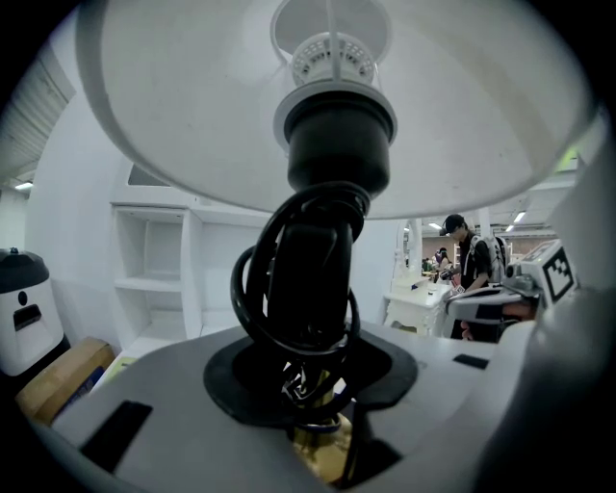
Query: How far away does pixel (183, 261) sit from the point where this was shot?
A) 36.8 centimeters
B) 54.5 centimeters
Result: A
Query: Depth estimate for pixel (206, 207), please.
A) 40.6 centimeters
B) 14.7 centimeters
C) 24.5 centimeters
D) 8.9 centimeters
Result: A
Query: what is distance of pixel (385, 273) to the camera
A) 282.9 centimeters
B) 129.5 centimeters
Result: B
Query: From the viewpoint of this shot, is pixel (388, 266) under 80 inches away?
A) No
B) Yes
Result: B
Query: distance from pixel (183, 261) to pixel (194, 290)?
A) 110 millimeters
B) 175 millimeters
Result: B
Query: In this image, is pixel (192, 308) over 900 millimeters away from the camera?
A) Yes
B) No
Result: B
